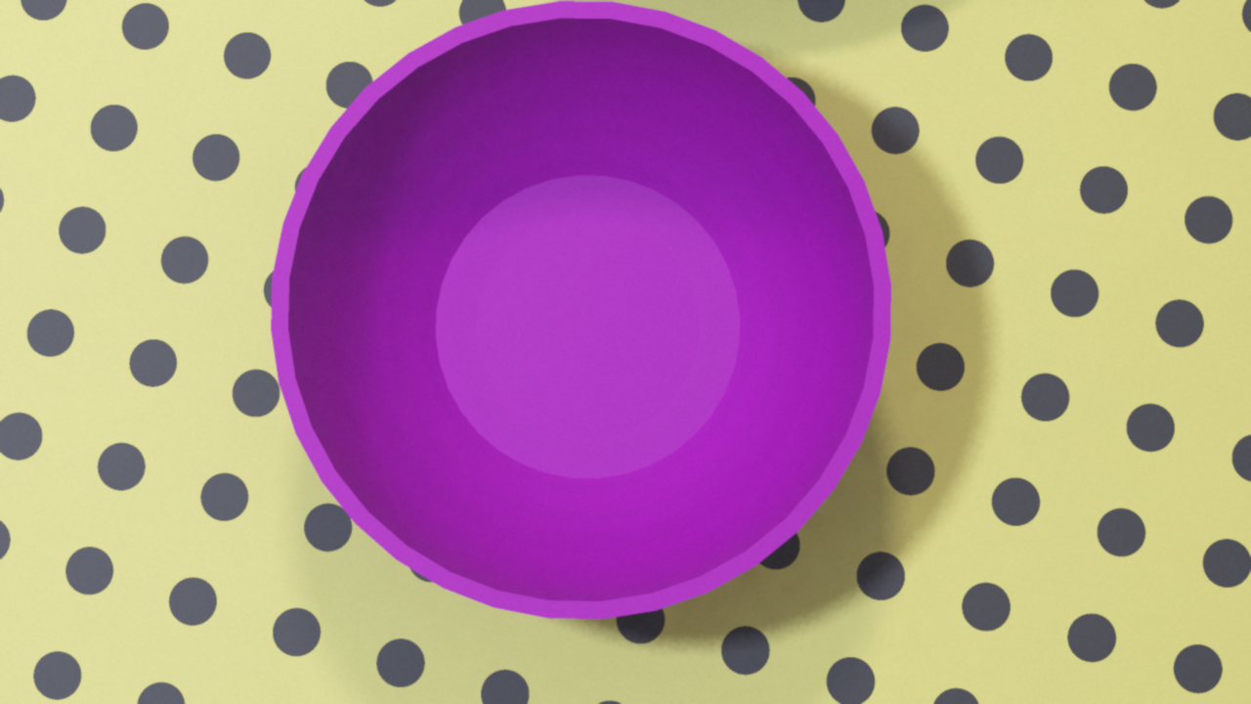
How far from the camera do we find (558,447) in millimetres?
537

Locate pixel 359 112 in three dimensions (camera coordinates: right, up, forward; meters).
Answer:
(-0.046, 0.041, 0.508)

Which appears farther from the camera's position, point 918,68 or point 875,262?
point 918,68

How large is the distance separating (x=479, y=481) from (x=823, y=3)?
10.9 cm

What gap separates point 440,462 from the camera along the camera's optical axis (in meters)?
0.53

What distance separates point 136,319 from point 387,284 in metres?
0.05

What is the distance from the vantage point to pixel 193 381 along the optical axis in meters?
0.54

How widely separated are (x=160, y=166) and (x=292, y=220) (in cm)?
5.2

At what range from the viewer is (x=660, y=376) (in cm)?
53.8

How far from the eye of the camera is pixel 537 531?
0.53m

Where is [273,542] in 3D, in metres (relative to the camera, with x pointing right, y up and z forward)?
(-0.065, -0.035, 0.541)

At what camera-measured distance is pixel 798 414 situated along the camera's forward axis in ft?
1.71

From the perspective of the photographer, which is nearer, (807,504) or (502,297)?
(807,504)

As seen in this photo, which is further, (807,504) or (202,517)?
(202,517)

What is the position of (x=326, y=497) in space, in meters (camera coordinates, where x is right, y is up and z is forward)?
(-0.055, -0.027, 0.541)

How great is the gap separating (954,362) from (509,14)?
4.15 inches

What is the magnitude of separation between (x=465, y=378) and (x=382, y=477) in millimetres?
31

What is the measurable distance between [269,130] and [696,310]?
0.283 feet

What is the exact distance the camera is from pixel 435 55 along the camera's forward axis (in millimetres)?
508

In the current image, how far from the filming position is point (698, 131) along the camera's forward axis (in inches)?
20.86

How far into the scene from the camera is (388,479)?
518 millimetres
